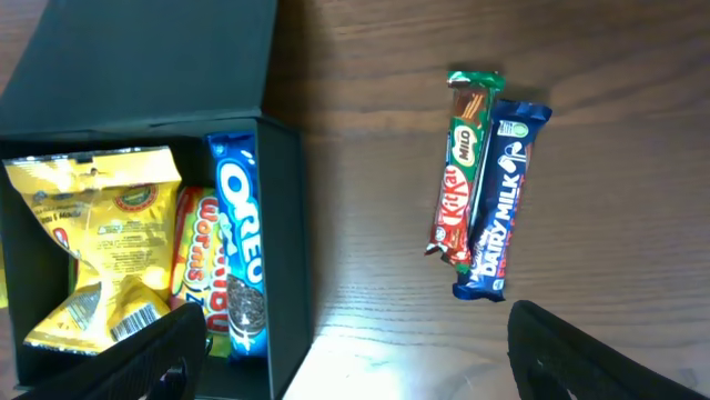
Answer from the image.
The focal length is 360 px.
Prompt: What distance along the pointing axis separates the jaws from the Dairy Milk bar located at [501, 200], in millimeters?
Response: 152

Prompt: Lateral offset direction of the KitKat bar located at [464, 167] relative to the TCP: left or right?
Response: right

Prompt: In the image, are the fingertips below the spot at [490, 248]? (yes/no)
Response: Yes.

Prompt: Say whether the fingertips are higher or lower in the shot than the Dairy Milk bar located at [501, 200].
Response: Lower.

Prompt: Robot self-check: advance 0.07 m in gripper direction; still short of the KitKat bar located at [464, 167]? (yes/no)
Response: Yes.

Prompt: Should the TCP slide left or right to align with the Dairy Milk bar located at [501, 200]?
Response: right

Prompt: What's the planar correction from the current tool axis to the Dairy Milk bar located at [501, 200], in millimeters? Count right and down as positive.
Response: 102, 32

